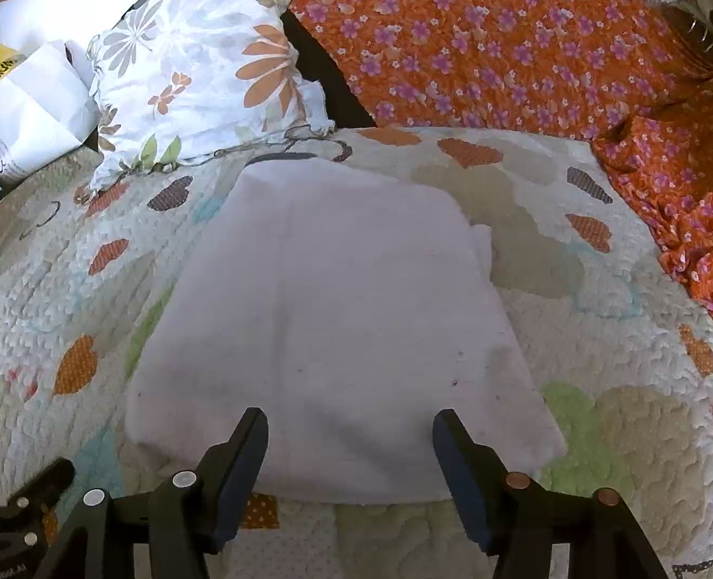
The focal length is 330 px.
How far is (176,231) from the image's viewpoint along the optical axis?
0.313 m

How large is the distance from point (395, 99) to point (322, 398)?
0.512 meters

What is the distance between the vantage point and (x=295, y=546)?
117 millimetres

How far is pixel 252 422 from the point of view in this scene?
9.7cm

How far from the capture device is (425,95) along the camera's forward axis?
0.473 meters

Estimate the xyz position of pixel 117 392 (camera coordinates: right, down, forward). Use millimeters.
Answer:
(-167, 67, 178)

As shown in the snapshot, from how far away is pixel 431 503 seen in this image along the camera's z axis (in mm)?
131

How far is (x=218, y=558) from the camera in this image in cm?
10.9

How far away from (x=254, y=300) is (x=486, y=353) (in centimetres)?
12.0

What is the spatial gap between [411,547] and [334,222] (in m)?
0.198

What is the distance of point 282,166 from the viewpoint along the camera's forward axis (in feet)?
0.988

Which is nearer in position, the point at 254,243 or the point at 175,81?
the point at 254,243

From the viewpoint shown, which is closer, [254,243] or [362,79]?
[254,243]

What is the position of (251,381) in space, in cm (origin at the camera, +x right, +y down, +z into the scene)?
(-4.8, 4.1, 14.1)

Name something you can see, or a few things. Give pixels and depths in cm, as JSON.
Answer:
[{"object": "heart-patterned quilt", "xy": [624, 441], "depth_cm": 14.1}, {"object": "floral pillow", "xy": [205, 81], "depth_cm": 38.2}, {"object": "folded pale cloth", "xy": [339, 327], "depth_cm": 16.1}]

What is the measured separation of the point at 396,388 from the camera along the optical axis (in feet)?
0.453

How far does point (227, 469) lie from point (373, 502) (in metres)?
0.086
